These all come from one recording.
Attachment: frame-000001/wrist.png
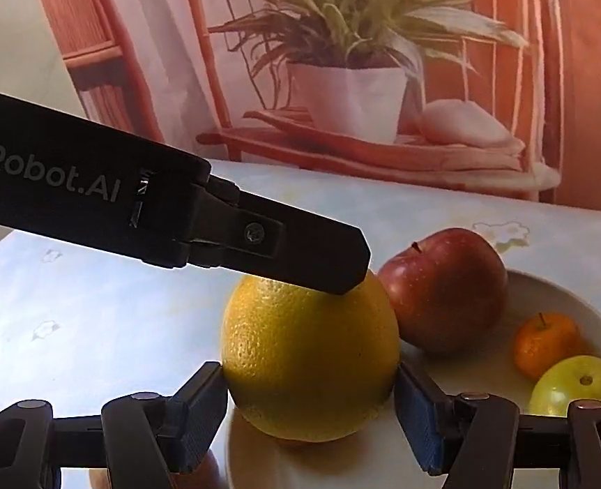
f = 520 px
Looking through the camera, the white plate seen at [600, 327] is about 225 mm away.
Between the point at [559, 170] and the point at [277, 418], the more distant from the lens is the point at [559, 170].
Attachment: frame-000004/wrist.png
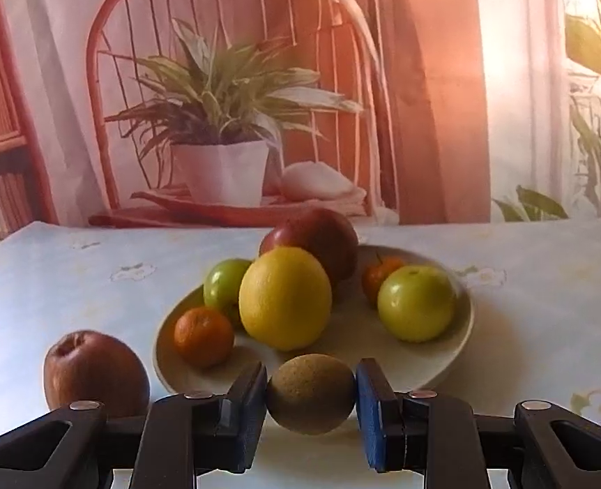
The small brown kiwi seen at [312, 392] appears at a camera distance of 125 mm.
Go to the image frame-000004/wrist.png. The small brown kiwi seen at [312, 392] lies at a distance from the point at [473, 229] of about 364 mm.
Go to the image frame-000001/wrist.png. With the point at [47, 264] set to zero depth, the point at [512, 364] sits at -204 mm.
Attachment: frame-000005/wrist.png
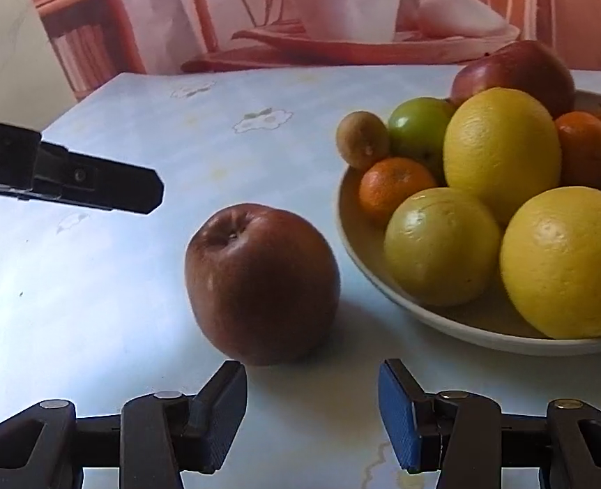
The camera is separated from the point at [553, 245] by 155 mm.
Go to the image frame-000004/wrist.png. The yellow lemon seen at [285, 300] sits 293 mm from the camera.
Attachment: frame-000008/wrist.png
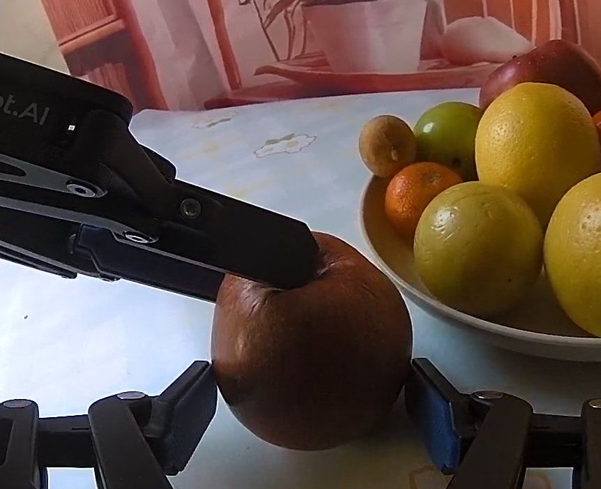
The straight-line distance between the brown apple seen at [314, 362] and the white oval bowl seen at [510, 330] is 62 mm.
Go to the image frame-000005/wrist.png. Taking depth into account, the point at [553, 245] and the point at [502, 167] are 57 mm apart.
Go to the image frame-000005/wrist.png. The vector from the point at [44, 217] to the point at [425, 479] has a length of 330 mm.
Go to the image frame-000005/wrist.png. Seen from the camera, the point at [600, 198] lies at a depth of 156 mm.
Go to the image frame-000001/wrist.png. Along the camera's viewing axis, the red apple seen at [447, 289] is 236 mm out.
